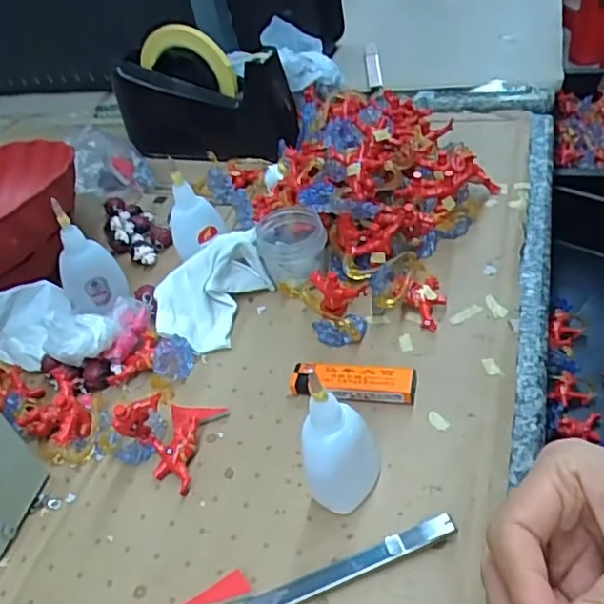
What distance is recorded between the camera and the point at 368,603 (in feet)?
1.04

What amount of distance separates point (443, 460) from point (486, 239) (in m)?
0.21

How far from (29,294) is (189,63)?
0.31 m

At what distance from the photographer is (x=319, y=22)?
810 millimetres

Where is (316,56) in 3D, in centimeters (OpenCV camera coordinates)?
(1.6, -27.2, 69.8)

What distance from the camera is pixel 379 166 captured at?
47.8 cm

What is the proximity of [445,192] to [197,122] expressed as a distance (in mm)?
322

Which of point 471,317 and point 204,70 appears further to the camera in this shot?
point 204,70

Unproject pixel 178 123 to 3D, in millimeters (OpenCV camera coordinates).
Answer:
(-139, -201, 709)

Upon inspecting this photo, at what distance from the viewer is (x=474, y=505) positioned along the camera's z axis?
1.127 feet

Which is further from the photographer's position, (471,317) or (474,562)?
(471,317)

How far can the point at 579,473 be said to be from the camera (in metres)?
0.23

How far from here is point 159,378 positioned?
1.450 feet

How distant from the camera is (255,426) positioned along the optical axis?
411 millimetres

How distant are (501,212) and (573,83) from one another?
60.6 centimetres

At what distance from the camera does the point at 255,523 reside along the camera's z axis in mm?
360

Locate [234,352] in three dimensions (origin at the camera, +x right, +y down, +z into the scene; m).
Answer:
(-0.049, 0.037, 0.464)

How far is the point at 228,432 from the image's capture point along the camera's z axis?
410 mm

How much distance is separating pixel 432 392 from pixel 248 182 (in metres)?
0.32

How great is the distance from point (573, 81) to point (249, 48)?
0.56 metres

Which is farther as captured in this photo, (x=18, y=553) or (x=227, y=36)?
(x=227, y=36)

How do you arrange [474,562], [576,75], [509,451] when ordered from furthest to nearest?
1. [576,75]
2. [509,451]
3. [474,562]

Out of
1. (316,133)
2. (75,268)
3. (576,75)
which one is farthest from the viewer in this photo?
(576,75)
